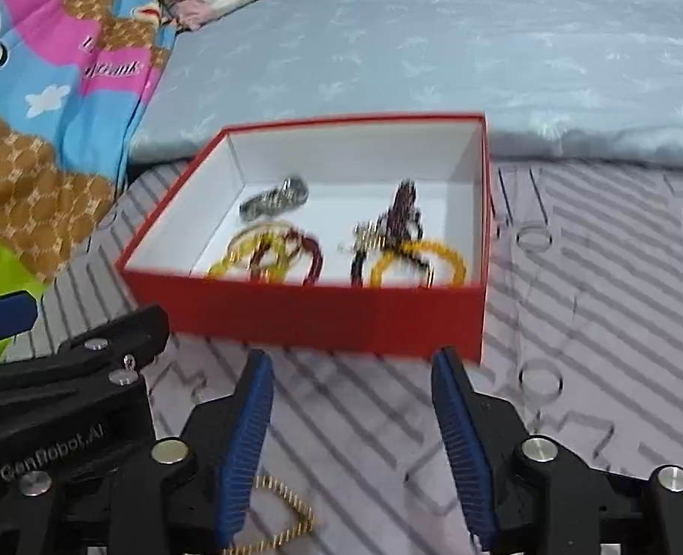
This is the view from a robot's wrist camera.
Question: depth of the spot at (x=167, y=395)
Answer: Roughly 27.9cm.

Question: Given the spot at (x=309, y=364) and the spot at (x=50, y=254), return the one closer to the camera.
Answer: The spot at (x=309, y=364).

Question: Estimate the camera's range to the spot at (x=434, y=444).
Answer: Roughly 22.9cm.

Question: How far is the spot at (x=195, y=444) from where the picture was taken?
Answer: Roughly 8.4cm.

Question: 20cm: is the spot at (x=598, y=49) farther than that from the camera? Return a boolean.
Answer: True

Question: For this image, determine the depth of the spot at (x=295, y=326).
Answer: Roughly 26.9cm.

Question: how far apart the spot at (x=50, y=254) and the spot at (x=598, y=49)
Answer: Roughly 70.6cm.

